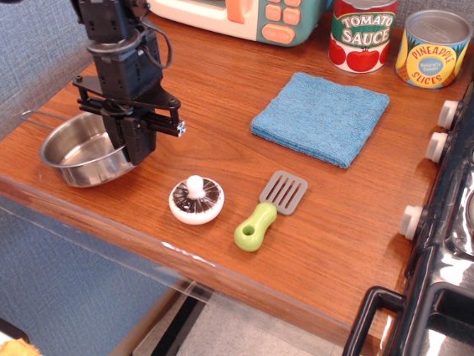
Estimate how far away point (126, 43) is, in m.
0.364
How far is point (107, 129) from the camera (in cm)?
41.8
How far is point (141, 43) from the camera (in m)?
0.385
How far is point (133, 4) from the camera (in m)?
0.355
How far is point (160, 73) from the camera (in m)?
0.416
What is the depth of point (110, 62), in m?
0.375
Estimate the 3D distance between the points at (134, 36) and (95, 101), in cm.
8.0
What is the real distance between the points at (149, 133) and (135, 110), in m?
0.033
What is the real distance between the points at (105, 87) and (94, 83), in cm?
2.5
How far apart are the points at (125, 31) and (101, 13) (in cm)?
2.0
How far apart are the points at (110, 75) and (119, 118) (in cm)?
4.2
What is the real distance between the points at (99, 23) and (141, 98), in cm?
6.3
